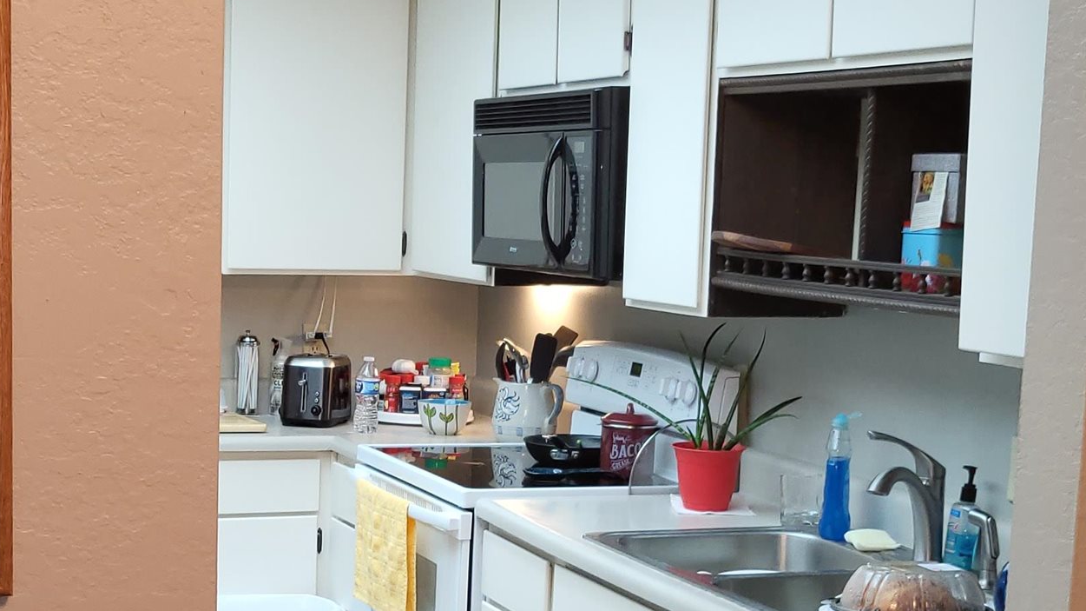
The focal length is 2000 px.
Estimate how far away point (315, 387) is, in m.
5.28
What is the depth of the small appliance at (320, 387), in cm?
534.8
